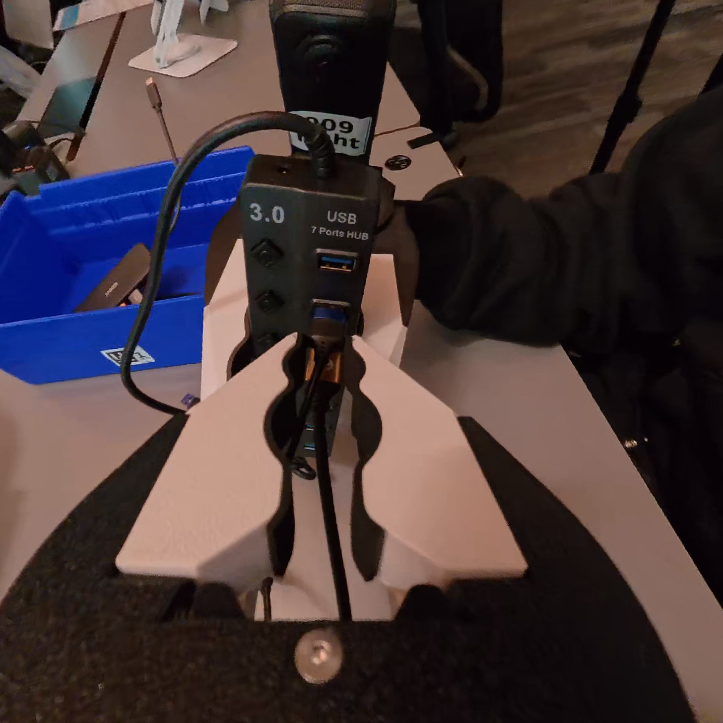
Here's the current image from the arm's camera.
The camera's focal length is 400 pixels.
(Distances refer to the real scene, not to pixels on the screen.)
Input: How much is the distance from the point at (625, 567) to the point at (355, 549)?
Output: The distance is about 281 mm.
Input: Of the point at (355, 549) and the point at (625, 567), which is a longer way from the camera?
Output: I think the point at (625, 567).
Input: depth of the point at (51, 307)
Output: Depth: 442 mm.
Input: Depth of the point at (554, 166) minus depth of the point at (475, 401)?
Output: I'd say 1374 mm.
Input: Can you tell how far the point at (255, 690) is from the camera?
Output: The point at (255, 690) sits about 44 mm away.
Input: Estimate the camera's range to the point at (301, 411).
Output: Roughly 150 mm.
